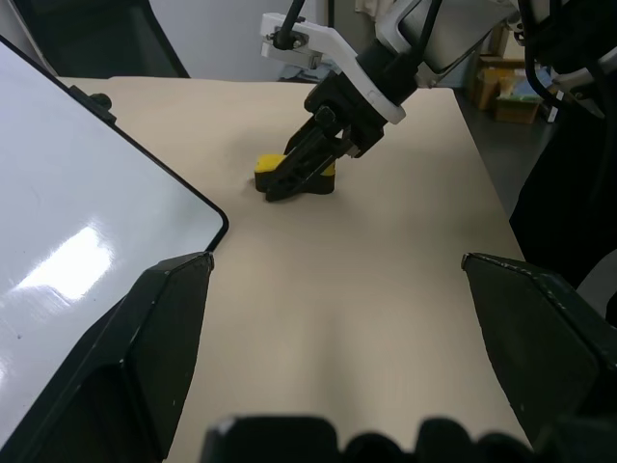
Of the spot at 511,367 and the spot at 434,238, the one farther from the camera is the spot at 434,238.
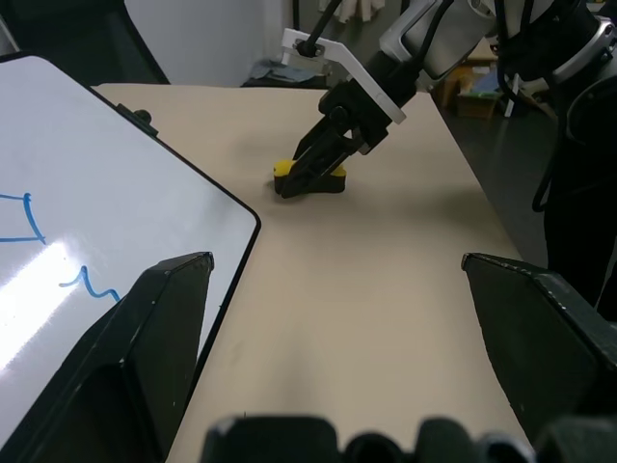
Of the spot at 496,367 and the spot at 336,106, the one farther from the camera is the spot at 336,106.
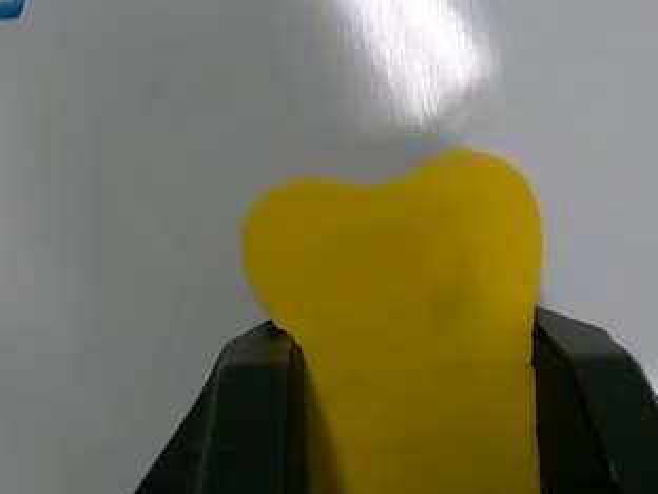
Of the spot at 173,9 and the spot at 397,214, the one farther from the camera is the spot at 173,9.
